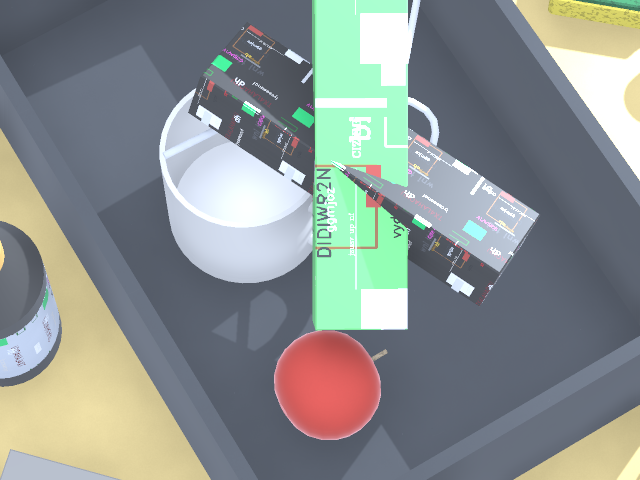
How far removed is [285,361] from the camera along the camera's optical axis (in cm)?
118.9

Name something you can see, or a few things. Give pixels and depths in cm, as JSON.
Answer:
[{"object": "box", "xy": [435, 198], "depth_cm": 114.7}]

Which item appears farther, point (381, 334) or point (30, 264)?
point (381, 334)

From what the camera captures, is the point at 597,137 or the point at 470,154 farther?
the point at 470,154

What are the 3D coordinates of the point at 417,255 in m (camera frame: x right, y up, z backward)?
(0.051, -0.008, -1.160)

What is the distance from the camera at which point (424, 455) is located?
1.22 meters

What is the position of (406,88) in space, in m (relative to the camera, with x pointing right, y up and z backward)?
(0.045, 0.078, -1.142)

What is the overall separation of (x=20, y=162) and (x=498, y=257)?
309mm

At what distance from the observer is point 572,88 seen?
1.17m

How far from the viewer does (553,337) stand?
1245mm

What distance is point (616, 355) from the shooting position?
3.669 feet

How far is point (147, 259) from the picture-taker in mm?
1261

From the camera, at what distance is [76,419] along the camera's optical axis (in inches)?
48.42

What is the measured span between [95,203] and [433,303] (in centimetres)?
20.3

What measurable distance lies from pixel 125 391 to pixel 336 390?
0.13 meters

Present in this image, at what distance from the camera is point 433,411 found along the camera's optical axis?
48.39 inches

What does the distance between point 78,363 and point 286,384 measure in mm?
131

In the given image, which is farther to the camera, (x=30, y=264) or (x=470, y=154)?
(x=470, y=154)
